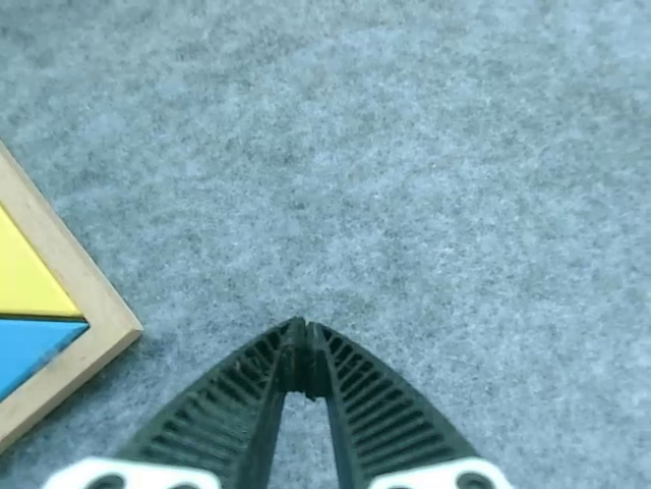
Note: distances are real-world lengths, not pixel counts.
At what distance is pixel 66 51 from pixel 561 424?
0.22 m

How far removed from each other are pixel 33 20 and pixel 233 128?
0.318 feet

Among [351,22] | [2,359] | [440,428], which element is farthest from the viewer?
[351,22]

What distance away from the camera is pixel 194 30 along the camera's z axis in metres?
0.17

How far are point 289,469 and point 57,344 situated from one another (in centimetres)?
7.9

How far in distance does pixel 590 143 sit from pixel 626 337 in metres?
0.07

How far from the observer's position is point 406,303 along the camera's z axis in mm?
145

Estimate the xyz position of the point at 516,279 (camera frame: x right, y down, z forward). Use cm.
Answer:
(5.7, 1.1, 14.7)

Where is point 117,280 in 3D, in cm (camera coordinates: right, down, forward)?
(-7.2, 1.2, 15.2)

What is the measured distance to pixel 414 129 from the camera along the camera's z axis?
0.16 m

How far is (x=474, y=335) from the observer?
0.14 m

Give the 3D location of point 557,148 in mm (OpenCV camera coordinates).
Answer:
(76, -33, 157)

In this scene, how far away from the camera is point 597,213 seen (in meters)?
0.15

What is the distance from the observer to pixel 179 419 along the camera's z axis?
0.09 m

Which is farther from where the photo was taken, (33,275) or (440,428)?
(33,275)

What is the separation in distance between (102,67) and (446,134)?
5.11 inches

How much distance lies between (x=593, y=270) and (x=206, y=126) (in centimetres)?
13.9

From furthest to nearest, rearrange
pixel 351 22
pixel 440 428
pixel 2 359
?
pixel 351 22 > pixel 2 359 > pixel 440 428

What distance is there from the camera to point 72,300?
0.14 m

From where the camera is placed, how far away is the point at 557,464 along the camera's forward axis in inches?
5.26

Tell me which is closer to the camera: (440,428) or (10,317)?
(440,428)

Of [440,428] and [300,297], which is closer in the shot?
[440,428]

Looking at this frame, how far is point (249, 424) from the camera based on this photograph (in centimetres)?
8.7
